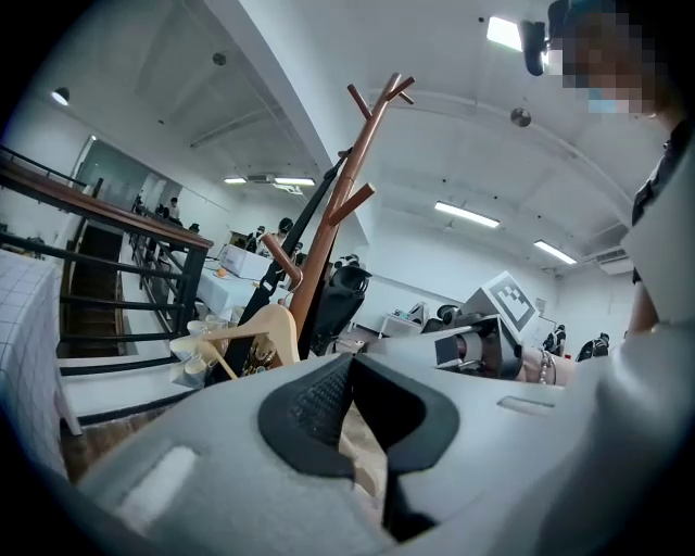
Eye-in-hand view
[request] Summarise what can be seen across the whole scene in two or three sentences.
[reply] A wide-angle view past a grey gripper with black jaws shows a brown wooden coat stand with a light wooden hanger and a black strap on it. Behind it is a bright white room with ceiling lights, a stairwell with dark railings on the left, and several people in the background. A person with a pixelated face stands close by at the upper right.
[request] Guess how far point (244, 205) is from the lens.
[reply] 5.10 meters or so.
[request] point (443, 168) further than 4.2 meters from cam
Reply YES or NO.
[reply] NO
[request] Quick one: depth of the rack @ (331, 218)?
[reply] Approximately 0.26 meters.
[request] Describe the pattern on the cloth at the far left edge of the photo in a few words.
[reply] Thin dark grid lines on white
[request] Estimate the distance between the camera and point (288, 165).
[reply] 3.61 meters or so.
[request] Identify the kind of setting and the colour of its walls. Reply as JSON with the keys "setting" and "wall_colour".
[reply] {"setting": "large indoor workspace", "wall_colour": "white"}
